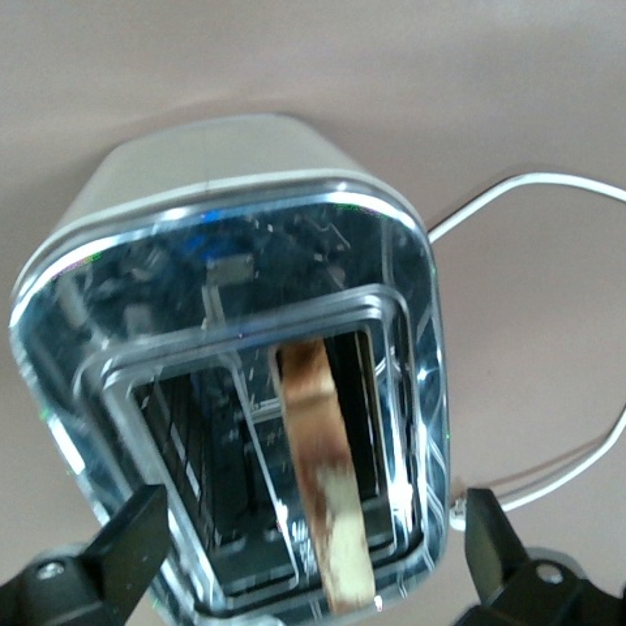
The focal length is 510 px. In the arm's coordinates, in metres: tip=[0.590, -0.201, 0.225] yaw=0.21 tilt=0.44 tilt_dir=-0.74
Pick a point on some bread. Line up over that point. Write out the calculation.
Bread: pixel (320, 471)
Going straight down, the gripper lands at: (305, 443)
Gap right in the image ≈ 0.004 m
Gap up in the image ≈ -0.013 m
Image right, in the arm's axes = (cos(yaw), sin(yaw)) = (cos(0.21), sin(0.21)) = (0.978, 0.208)
Image up, in the arm's axes = (-sin(yaw), cos(yaw)) = (-0.208, 0.978)
Move = gap right × image right + gap up × image up = 0.004 × (0.978, 0.208) + (-0.013) × (-0.208, 0.978) = (0.007, -0.012) m
Goal = tip + move = (0.590, -0.201) + (0.007, -0.012) = (0.597, -0.213) m
Length of the move = √(0.007² + (-0.012)²) = 0.014 m
Lined up already (within 0.02 m)? 0.014 < 0.02, so yes
